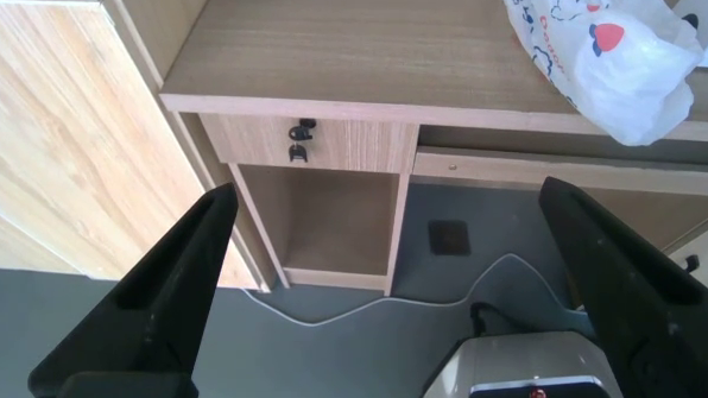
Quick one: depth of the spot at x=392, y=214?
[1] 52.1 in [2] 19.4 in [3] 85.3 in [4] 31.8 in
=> 4
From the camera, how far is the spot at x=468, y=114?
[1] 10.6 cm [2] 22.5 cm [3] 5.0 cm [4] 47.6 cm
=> 4
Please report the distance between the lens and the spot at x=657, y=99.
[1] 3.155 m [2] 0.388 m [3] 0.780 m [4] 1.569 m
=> 2
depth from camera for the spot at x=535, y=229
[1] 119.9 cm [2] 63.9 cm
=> 1
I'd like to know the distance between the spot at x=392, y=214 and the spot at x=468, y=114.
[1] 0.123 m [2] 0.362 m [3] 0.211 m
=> 2
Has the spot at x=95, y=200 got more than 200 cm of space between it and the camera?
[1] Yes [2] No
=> 2
